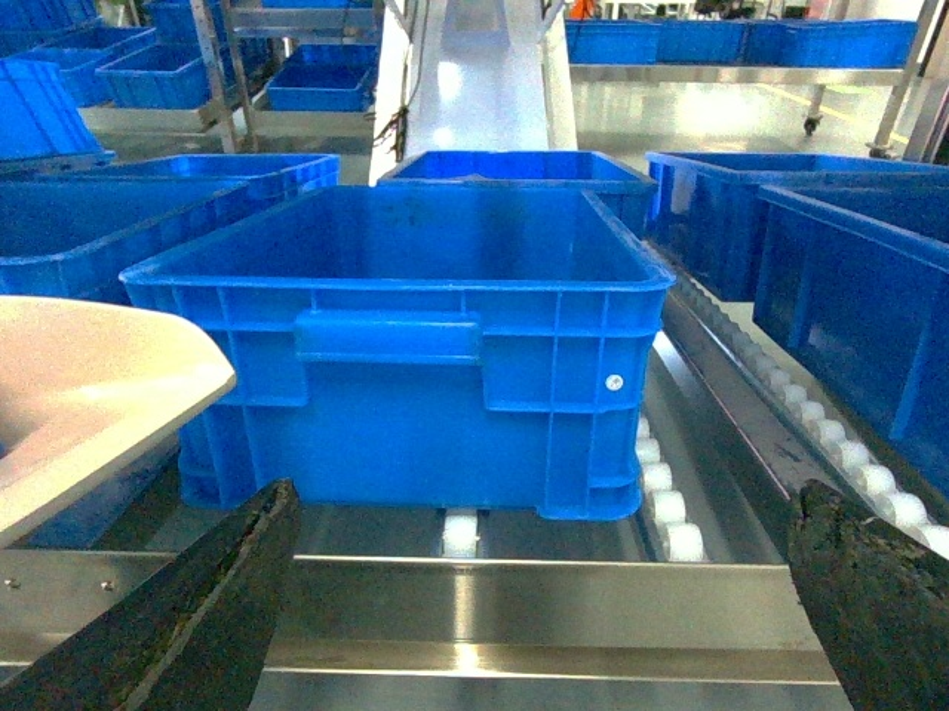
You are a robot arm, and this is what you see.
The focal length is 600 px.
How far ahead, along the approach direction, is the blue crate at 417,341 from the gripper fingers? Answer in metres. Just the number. 0.211
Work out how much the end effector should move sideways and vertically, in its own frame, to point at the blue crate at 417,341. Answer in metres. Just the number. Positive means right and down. [-0.047, 0.079]
